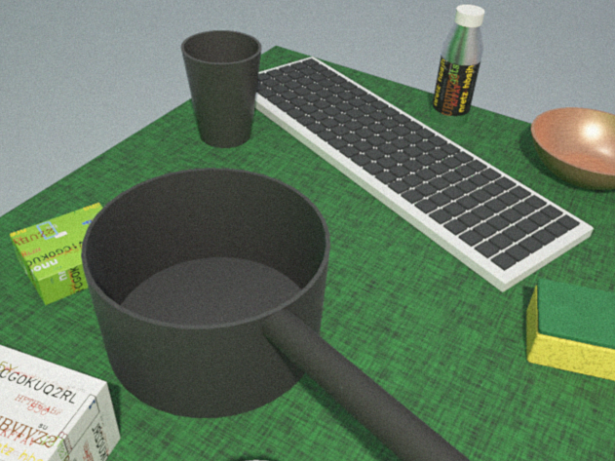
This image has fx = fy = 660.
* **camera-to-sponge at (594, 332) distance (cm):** 48.1
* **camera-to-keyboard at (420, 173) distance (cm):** 66.8
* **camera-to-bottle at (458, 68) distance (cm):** 72.8
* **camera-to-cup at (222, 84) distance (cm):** 66.0
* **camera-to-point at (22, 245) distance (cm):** 54.4
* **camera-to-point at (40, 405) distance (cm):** 38.8
